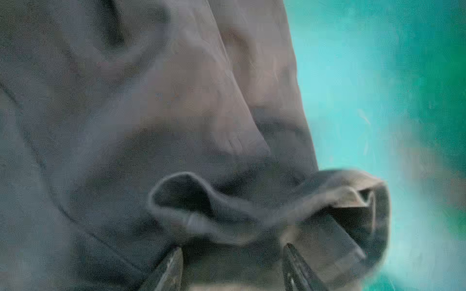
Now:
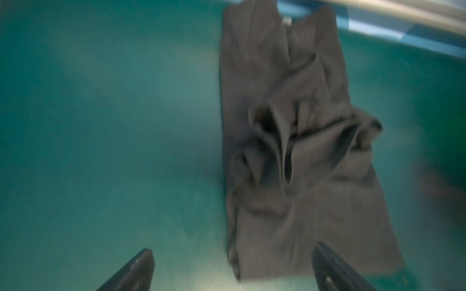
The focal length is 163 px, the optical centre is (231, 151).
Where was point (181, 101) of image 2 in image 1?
out of view
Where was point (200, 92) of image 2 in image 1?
out of view
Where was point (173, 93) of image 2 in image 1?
out of view
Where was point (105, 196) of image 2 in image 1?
out of view
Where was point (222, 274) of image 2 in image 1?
out of view
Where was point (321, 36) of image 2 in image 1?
out of view
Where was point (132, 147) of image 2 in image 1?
out of view
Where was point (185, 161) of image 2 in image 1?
out of view
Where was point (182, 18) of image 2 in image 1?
out of view
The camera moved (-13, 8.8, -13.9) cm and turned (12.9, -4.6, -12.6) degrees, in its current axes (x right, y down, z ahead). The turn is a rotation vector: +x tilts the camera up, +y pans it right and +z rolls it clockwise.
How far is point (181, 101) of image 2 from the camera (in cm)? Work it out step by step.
Match in image 1: out of view, so can't triangulate
Estimated depth ≈ 24.2 cm
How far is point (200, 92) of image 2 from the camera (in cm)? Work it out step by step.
Match in image 1: out of view, so can't triangulate
Estimated depth ≈ 25.1 cm
